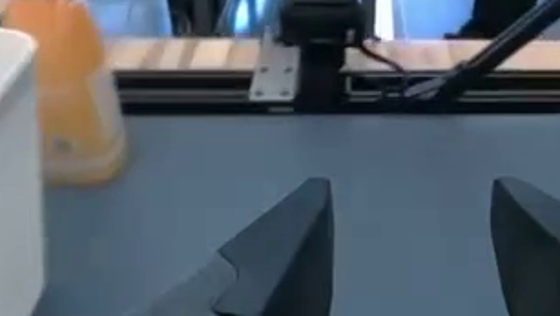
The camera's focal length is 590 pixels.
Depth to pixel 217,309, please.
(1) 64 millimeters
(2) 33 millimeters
1
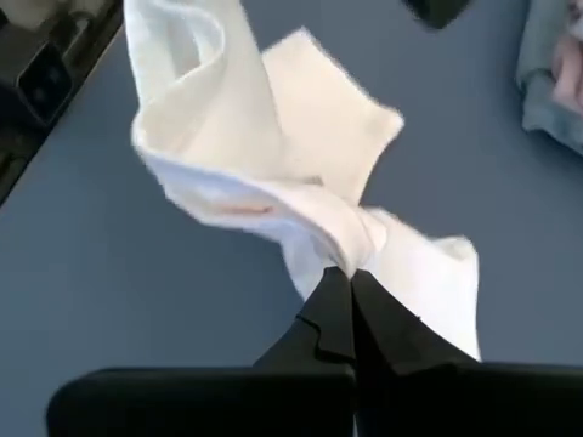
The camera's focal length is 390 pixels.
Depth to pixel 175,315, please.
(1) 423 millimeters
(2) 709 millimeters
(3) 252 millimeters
3
